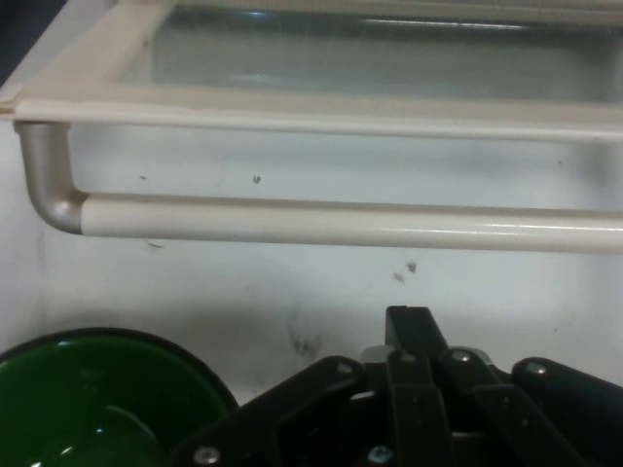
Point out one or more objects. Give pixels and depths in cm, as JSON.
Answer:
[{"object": "green bowl", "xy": [88, 408], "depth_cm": 29.6}]

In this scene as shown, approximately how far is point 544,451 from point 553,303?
29.9 cm

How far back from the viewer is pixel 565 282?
0.381 meters

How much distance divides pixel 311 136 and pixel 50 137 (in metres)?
0.224

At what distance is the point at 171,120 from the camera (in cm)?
22.6

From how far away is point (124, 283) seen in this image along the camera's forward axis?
361 millimetres

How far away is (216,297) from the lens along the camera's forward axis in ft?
1.184

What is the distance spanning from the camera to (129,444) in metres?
0.306

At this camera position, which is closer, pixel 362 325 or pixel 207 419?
pixel 207 419

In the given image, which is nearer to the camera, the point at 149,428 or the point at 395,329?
the point at 395,329

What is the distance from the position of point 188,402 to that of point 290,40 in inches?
12.32

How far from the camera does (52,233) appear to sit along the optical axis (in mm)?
375

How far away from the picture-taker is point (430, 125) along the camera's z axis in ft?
0.758

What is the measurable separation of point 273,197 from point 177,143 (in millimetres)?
81

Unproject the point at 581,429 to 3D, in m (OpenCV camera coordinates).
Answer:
(0.058, 0.042, 0.127)

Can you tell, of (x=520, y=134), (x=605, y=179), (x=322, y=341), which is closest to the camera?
(x=520, y=134)

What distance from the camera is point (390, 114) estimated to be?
23.7 centimetres

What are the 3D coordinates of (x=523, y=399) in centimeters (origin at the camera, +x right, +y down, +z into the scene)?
(4.0, 3.2, 11.2)
